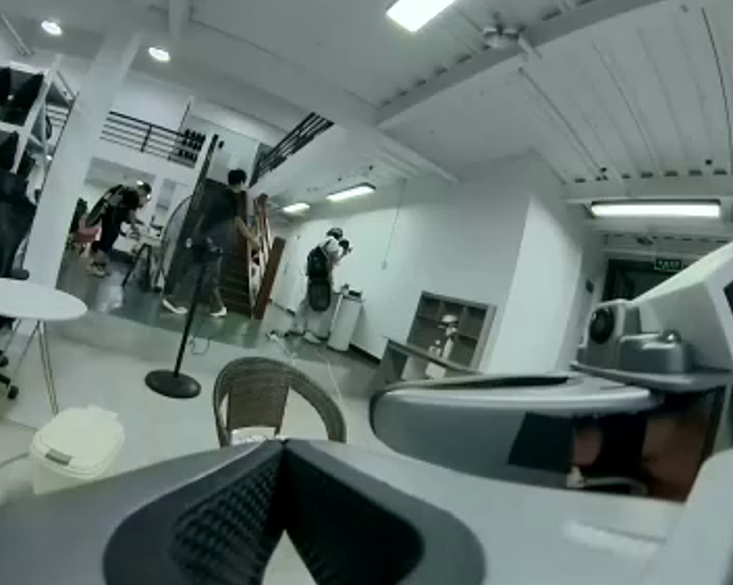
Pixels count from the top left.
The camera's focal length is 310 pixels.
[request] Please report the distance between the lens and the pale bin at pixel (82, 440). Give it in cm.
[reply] About 57.1 centimeters.
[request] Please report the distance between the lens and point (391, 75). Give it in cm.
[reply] About 240.5 centimeters.
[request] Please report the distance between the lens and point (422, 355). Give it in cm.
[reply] About 300.7 centimeters.
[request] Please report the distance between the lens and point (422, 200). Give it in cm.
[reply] About 405.2 centimeters.
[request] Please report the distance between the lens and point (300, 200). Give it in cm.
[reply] About 580.0 centimeters.
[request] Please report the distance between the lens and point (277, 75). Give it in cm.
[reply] About 239.7 centimeters.
